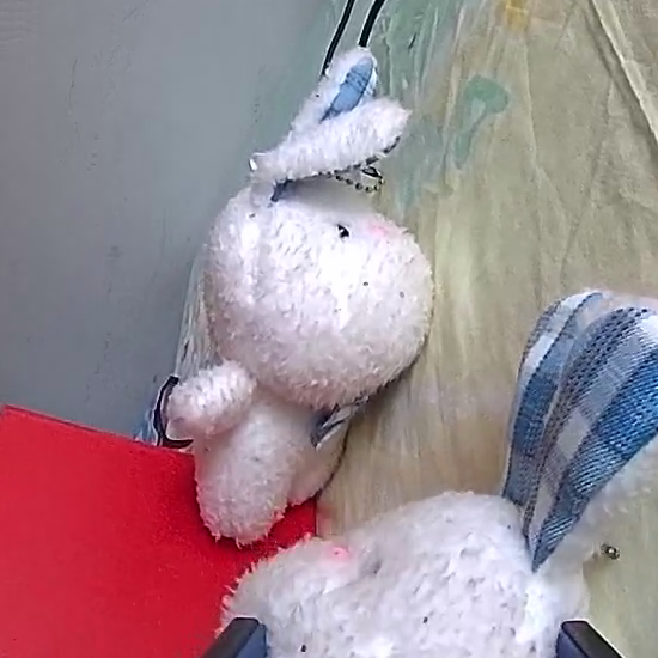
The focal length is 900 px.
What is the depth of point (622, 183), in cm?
21.2
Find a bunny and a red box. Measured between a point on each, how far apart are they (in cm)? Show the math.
Bunny: at (314, 293), depth ≈ 25.9 cm
Red box: at (95, 570), depth ≈ 29.1 cm
Gap in the image plane ≈ 12.0 cm
Depth gap = 29.1 − 25.9 = 3.2 cm
Total distance = √(gap in the image plane² + depth gap²) = √(12.0² + 3.2²) = 12.4 cm
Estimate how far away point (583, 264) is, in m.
0.22
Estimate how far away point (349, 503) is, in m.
0.32
